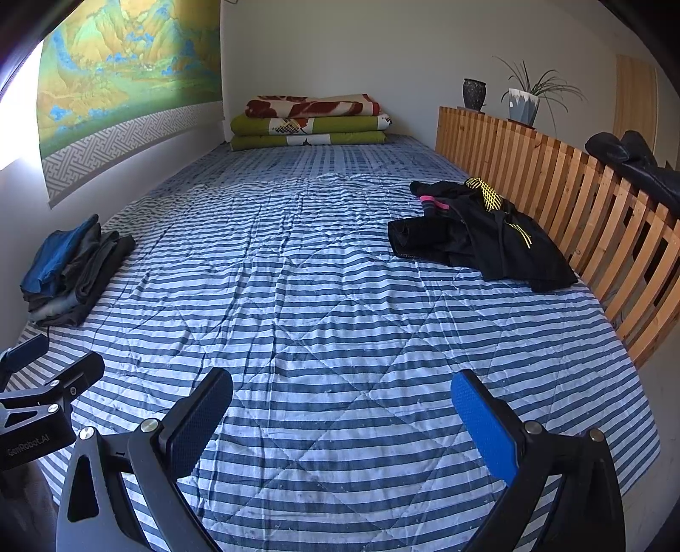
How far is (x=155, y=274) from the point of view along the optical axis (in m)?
0.422

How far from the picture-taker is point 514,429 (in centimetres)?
6.3

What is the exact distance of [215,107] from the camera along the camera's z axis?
1.268m

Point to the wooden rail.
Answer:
(574, 204)

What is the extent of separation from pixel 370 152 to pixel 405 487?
4.097 feet

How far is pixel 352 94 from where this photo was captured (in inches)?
55.34

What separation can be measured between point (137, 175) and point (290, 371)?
1101 millimetres

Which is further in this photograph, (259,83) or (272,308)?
(259,83)

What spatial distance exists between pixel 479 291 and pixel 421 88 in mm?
1759

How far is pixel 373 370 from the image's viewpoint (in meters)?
0.289

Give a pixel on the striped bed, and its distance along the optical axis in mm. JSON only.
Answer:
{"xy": [323, 297], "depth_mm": 376}

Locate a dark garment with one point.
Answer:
(633, 166)

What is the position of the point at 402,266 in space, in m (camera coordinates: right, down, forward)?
(0.100, -0.046, 0.418)

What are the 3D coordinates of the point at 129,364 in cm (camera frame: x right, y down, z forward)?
(-30.3, 10.0, 27.6)

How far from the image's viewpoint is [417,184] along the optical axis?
0.668 m

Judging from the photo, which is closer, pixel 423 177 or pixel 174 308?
pixel 174 308

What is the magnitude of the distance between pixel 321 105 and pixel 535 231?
1231mm

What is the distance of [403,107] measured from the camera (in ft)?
4.765

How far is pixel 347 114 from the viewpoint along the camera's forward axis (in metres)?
1.167

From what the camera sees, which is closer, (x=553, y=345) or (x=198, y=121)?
(x=553, y=345)
